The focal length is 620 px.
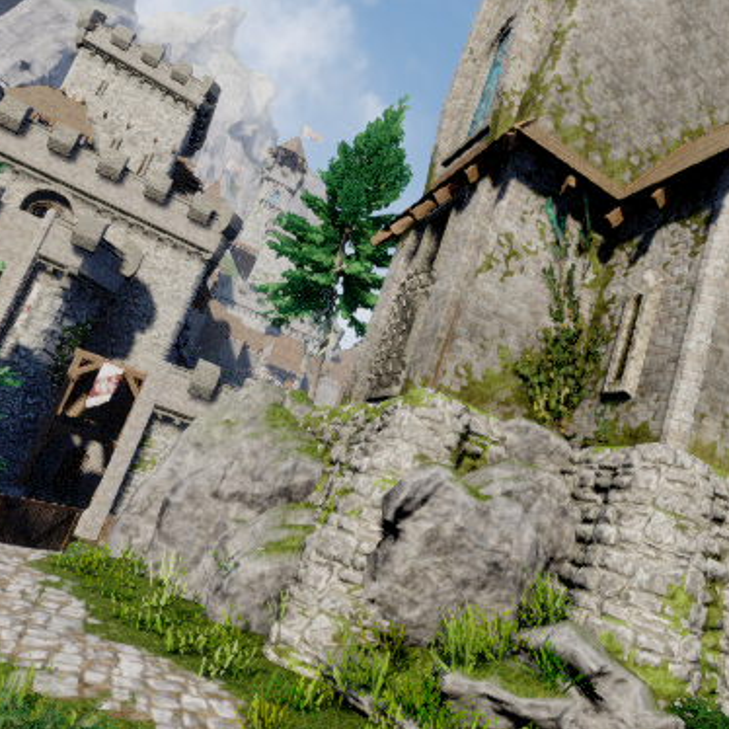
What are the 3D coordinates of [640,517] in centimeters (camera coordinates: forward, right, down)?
(903, 425, 236)

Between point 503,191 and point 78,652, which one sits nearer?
point 78,652

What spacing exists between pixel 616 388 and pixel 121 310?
39125mm

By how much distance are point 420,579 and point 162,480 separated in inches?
421

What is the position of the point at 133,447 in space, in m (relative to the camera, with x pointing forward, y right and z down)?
(37.50, -13.05, 4.91)

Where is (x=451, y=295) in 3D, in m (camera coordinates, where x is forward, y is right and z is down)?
(13.08, 1.88, -1.42)

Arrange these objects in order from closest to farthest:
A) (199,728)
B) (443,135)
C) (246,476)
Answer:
1. (199,728)
2. (246,476)
3. (443,135)

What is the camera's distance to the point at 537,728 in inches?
261

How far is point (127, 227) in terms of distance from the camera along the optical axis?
148 ft

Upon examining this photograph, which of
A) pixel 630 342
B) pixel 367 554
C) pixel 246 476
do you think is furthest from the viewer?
pixel 246 476

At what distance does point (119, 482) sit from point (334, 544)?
30.3m

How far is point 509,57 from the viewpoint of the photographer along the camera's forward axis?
15.1m

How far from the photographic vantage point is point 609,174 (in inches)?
565

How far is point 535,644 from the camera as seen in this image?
7733 mm

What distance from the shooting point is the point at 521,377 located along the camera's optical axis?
1279 centimetres

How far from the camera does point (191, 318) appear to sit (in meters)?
79.6

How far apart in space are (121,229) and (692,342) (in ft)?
137

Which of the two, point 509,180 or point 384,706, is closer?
point 384,706

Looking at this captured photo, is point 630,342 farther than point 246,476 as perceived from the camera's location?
No

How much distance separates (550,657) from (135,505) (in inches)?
510

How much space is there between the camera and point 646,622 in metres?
8.08

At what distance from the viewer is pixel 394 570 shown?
9339mm

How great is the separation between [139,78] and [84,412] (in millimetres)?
32748
